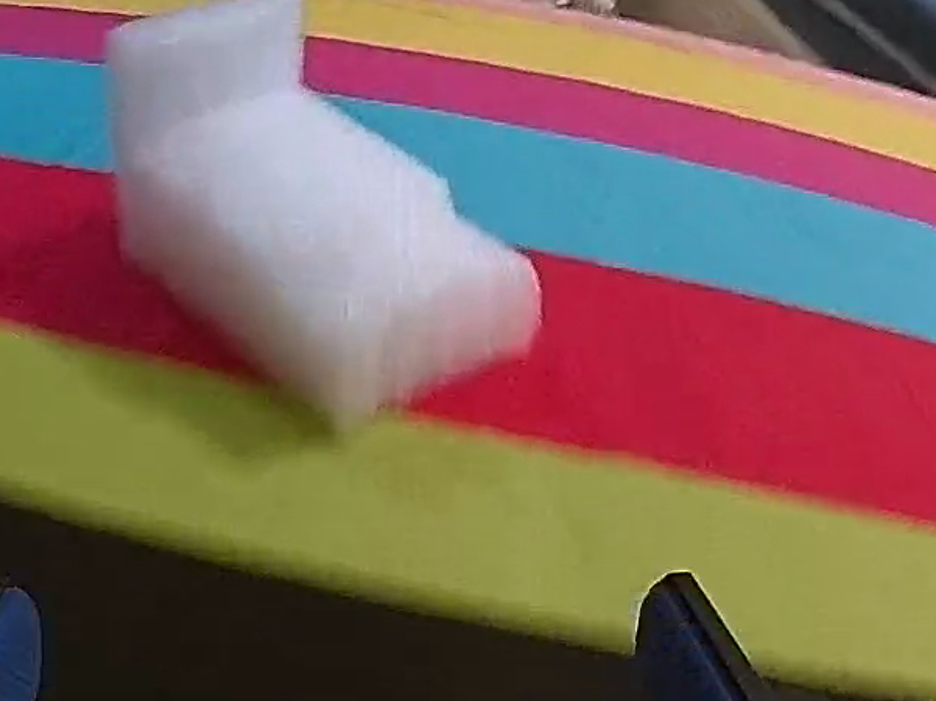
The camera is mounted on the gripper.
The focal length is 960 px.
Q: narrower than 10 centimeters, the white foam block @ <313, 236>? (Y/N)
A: Y
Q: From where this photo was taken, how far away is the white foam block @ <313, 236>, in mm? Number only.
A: 193
